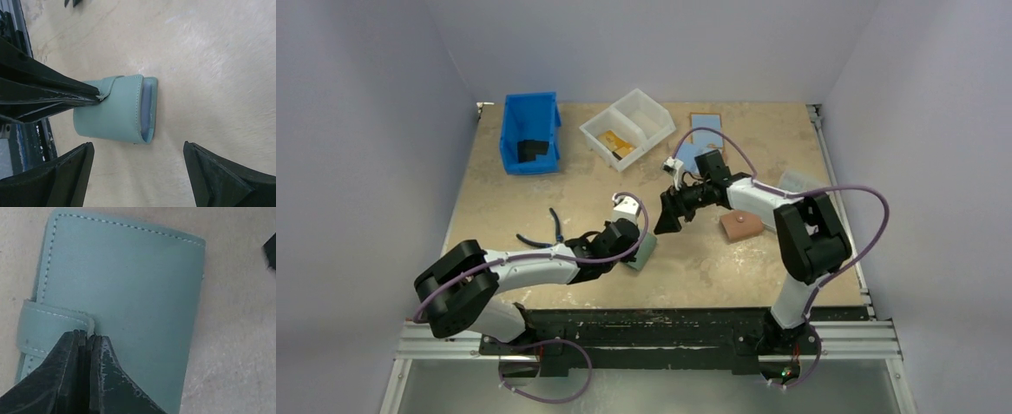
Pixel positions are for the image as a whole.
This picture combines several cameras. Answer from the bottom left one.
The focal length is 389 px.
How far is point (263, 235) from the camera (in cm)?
20.4
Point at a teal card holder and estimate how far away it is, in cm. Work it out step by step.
Pixel: (127, 276)
Opposite edges: (33, 293), (193, 327)
Size in the image = sqrt((193 - 33)^2 + (327 - 293)^2) = 164 px
Actual size ≈ 7.1 cm
Distance from the camera = focal length * actual size / size in the image = 389 * 7.1 / 164 = 16.8 cm
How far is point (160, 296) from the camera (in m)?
0.165
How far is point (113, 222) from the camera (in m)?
0.169
